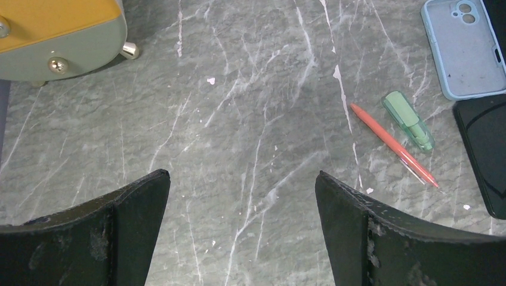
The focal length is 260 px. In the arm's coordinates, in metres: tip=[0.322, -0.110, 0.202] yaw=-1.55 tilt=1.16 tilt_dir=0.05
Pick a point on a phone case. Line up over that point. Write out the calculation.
Phone case: at (462, 40)
Spot straight below the gripper: (257, 197)
Error right in the image ~ 0.281 m
Error up in the image ~ 0.210 m
Image right, in the arm's axes = (cos(yaw), sin(yaw)) = (cos(-1.55), sin(-1.55)) = (0.021, -1.000)
Image up, in the arm's axes = (-sin(yaw), cos(yaw)) = (1.000, 0.021)
Move = error right * image right + error up * image up = 0.281 * (0.021, -1.000) + 0.210 * (1.000, 0.021) = (0.216, -0.277) m
Goal = tip + move = (0.322, -0.110) + (0.216, -0.277) = (0.538, -0.387) m
Length of the move = sqrt(0.216**2 + (-0.277)**2) = 0.351 m
Lined up before moving (within 0.02 m)? 0.351 >= 0.02, so no
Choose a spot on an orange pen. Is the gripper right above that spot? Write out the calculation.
Orange pen: at (410, 161)
Spot straight below the gripper: (257, 197)
Error right in the image ~ 0.189 m
Error up in the image ~ 0.043 m
Image right, in the arm's axes = (cos(yaw), sin(yaw)) = (cos(-1.55), sin(-1.55)) = (0.021, -1.000)
Image up, in the arm's axes = (-sin(yaw), cos(yaw)) = (1.000, 0.021)
Move = error right * image right + error up * image up = 0.189 * (0.021, -1.000) + 0.043 * (1.000, 0.021) = (0.047, -0.188) m
Goal = tip + move = (0.322, -0.110) + (0.047, -0.188) = (0.369, -0.298) m
Length of the move = sqrt(0.047**2 + (-0.188)**2) = 0.194 m
Lined up (within 0.02 m)? 0.194 >= 0.02, so no
